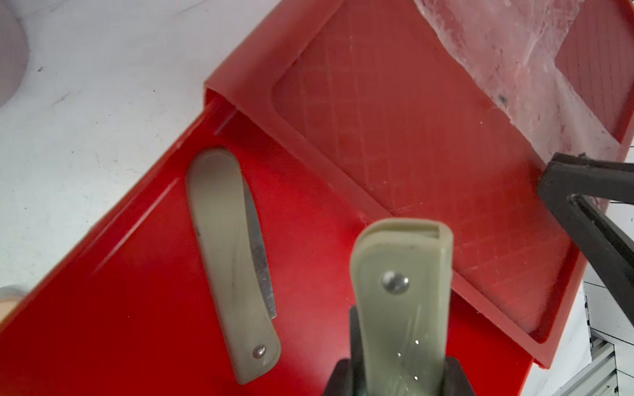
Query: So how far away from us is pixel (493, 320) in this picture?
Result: Roughly 13.7 cm.
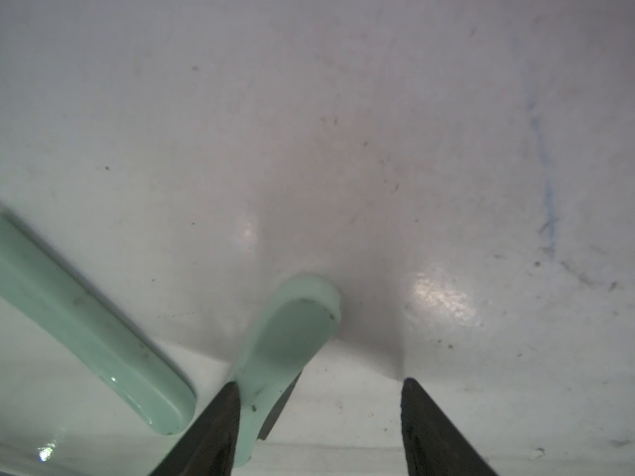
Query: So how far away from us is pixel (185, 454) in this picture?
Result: Roughly 6.2 cm.
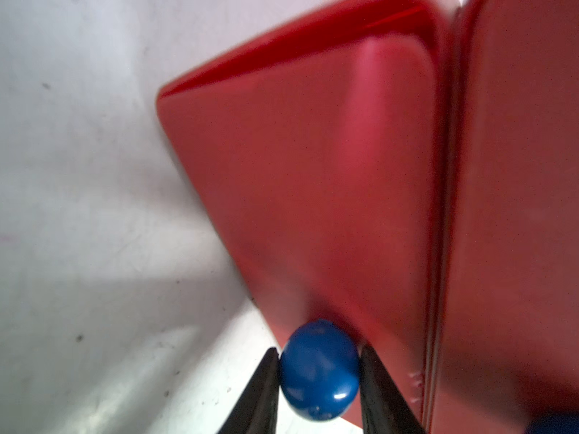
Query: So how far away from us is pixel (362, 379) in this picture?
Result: Roughly 8.4 cm.
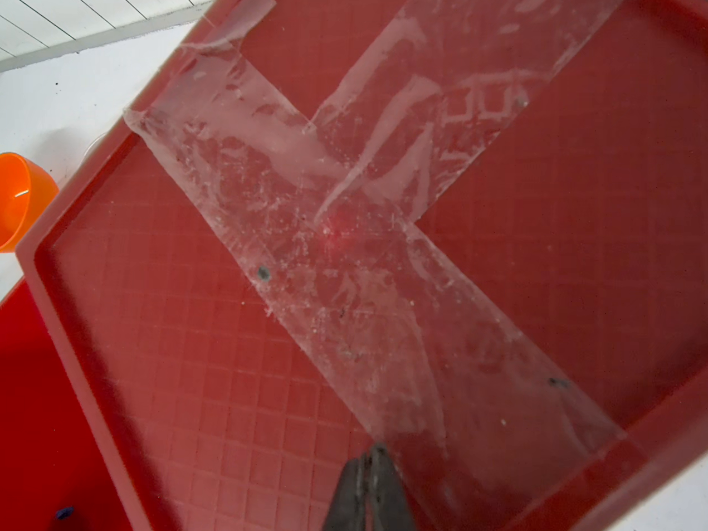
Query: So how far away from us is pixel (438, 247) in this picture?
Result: Roughly 9.8 cm.
